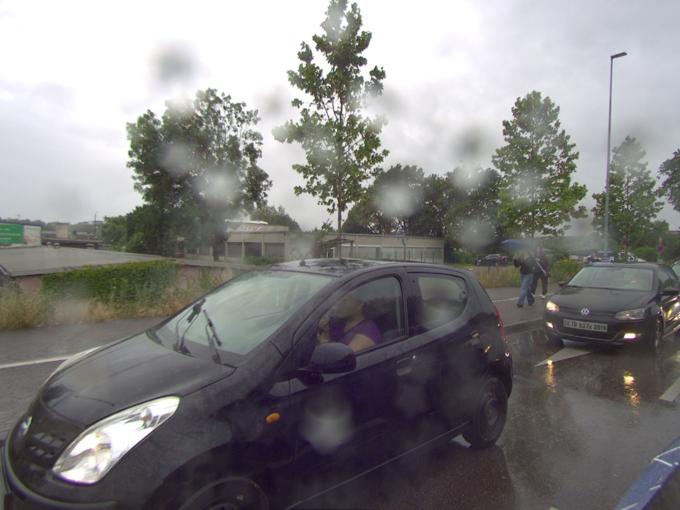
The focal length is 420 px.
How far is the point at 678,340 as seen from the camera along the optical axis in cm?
797

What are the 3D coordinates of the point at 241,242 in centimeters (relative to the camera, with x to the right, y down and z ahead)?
(-1285, -156, 5438)

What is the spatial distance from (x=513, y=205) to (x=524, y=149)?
2511 mm

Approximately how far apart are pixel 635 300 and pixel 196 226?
2913 centimetres

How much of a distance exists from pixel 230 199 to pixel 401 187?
4103cm

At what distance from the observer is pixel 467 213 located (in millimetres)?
62243

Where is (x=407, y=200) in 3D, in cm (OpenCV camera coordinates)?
(1183, -926, 7514)

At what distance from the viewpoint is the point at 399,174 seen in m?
73.8

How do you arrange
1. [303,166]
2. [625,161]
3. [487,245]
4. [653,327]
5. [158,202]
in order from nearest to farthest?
[653,327], [303,166], [625,161], [158,202], [487,245]

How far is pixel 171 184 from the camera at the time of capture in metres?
30.6

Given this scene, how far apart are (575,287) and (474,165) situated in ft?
206

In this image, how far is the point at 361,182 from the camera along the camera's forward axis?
39.4 feet

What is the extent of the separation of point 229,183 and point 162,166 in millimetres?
6660

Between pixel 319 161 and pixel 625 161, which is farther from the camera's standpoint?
pixel 625 161

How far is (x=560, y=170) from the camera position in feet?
68.5

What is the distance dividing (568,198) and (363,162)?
11765 millimetres

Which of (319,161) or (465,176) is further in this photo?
(465,176)

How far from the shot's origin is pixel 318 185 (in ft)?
45.0

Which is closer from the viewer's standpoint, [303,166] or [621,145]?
[303,166]

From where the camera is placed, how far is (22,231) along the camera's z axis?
45603 millimetres

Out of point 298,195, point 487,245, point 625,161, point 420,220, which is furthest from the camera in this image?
point 420,220

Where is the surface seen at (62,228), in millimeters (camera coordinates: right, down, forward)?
(-38799, -3564, 57820)

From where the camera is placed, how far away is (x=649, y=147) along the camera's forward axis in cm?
2764
